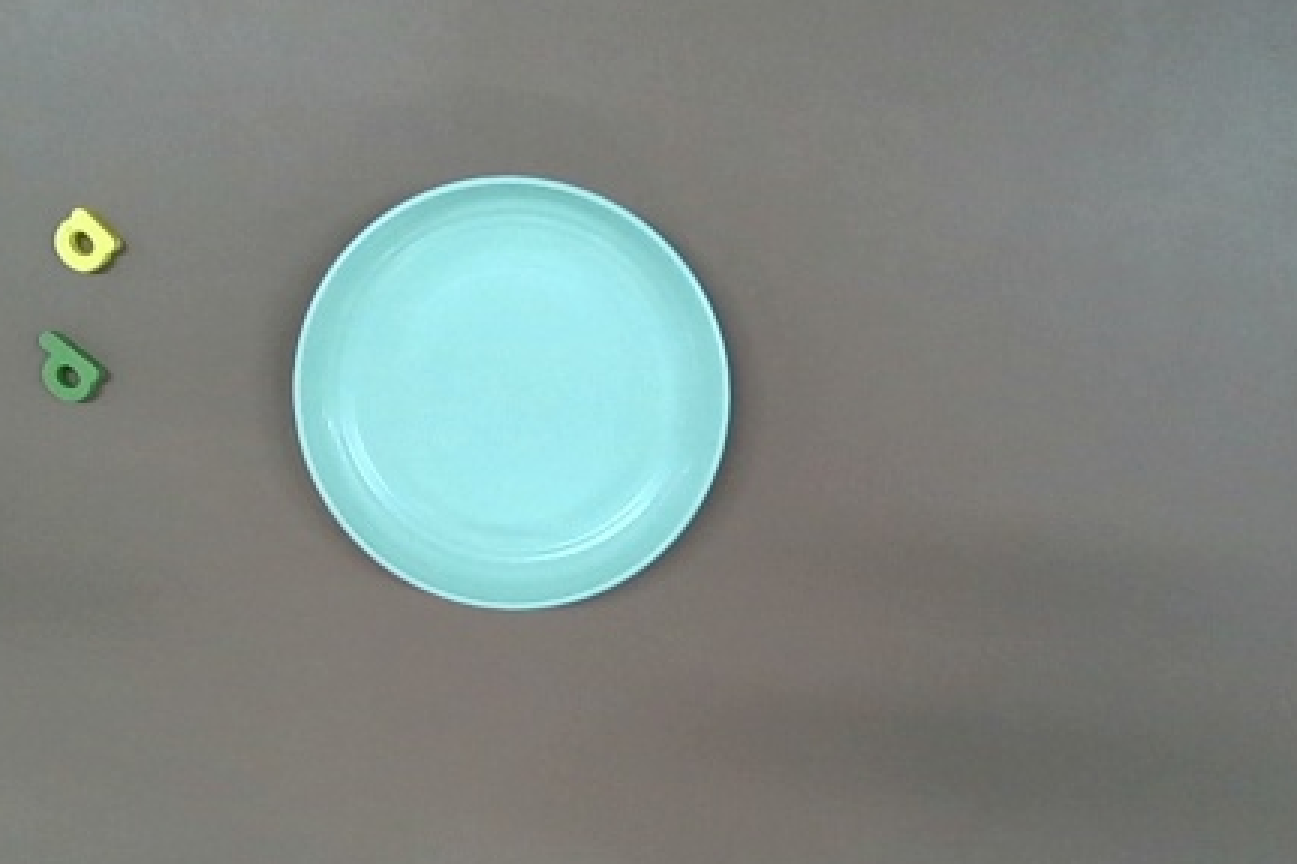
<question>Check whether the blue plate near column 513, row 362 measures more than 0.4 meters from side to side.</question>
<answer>No.</answer>
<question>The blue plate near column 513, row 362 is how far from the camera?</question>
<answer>Roughly 54.7 centimeters from the viewpoint.</answer>
